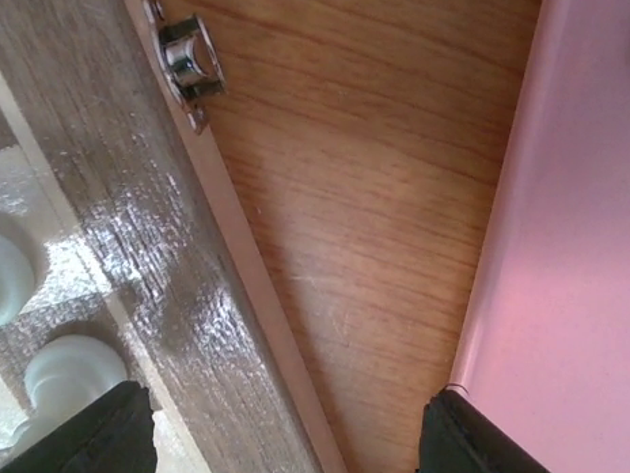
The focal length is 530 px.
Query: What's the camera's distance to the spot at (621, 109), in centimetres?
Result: That's 10.8 centimetres.
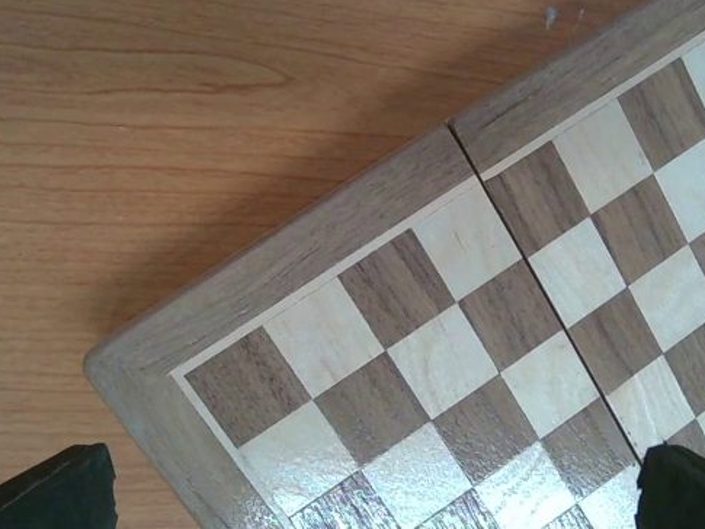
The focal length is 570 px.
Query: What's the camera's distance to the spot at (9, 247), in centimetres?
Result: That's 19.9 centimetres.
